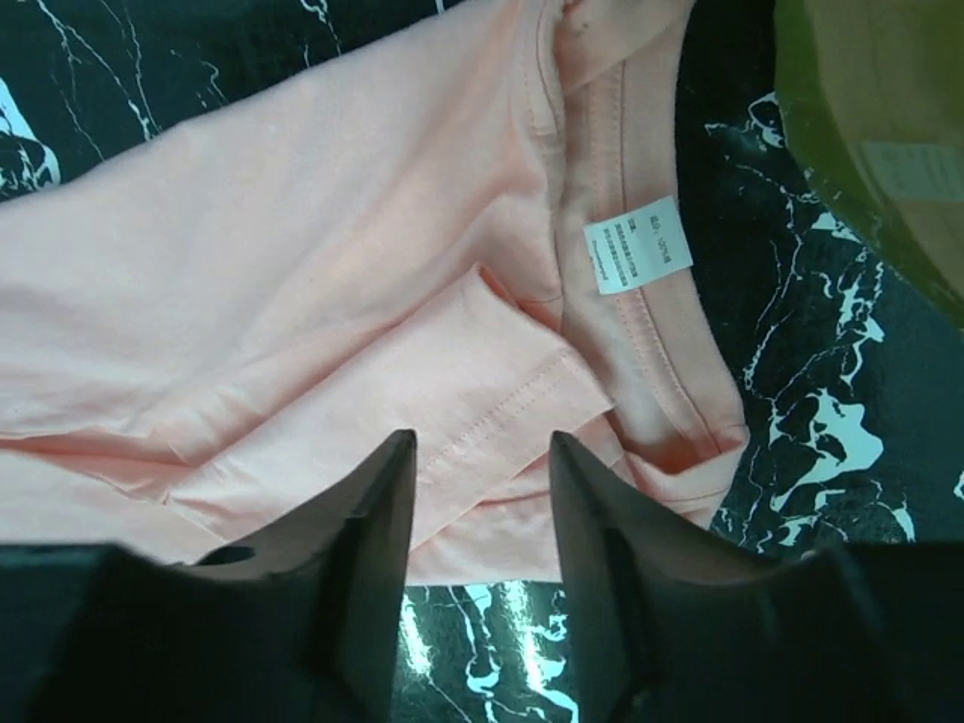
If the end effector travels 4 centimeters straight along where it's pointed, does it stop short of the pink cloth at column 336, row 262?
yes
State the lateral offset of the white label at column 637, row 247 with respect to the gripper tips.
5.3 centimeters right
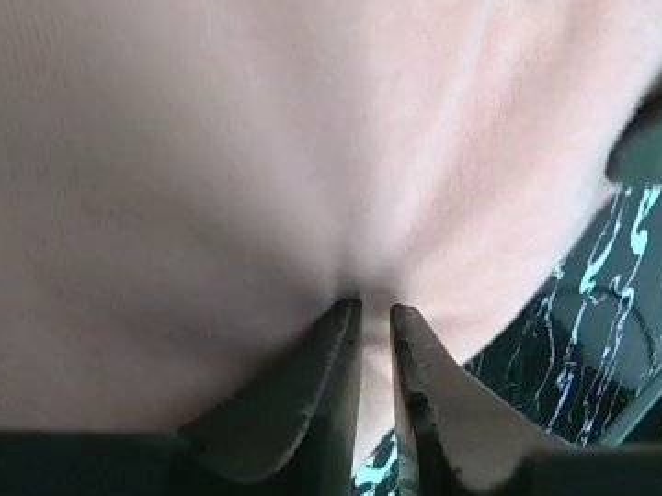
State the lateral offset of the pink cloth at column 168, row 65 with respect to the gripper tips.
2.5 centimeters left
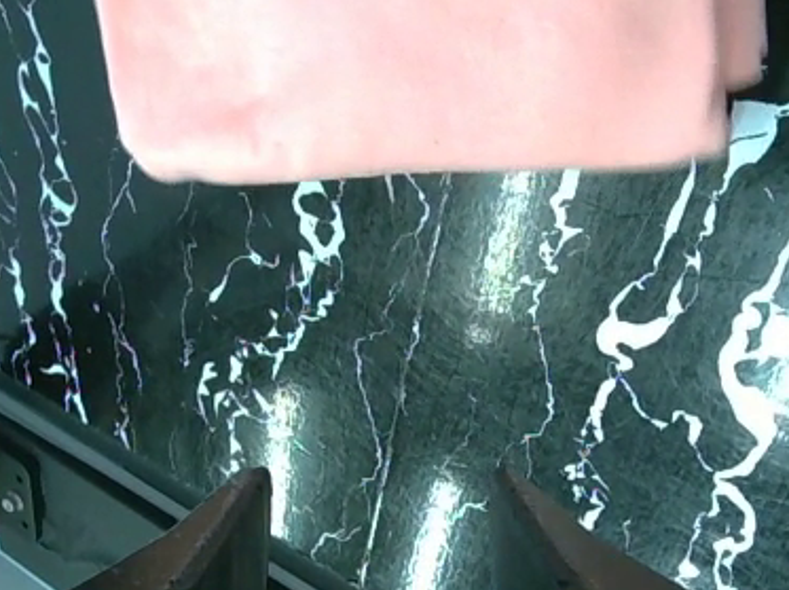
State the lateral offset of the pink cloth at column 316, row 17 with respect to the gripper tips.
2.0 centimeters left
